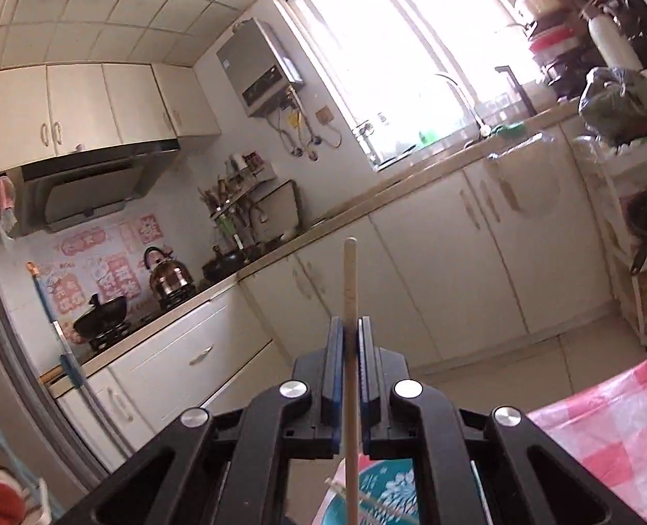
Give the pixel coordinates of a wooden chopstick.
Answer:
(350,286)

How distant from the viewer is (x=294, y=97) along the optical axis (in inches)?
60.57

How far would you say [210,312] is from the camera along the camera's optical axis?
52.30 inches

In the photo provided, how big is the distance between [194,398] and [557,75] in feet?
6.68

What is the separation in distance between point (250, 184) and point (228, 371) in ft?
3.49

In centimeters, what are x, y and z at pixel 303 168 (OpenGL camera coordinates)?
(-11.9, 53.8, -176.7)

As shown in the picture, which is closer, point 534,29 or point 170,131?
point 534,29

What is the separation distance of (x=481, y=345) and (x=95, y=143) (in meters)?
1.97

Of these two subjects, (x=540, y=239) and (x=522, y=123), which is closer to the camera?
(x=522, y=123)

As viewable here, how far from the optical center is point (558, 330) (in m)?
0.92

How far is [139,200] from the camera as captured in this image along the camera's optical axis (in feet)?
5.74

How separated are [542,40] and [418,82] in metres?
0.71

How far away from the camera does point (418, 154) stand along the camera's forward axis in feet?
4.85

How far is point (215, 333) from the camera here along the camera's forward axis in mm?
1311

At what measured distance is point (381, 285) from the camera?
1.20 meters

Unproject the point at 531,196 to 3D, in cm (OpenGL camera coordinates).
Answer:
(58.7, 18.5, -74.4)

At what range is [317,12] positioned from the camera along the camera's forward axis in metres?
1.48

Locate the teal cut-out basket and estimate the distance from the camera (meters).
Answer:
(392, 477), 0.242 meters

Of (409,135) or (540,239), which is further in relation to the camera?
(409,135)
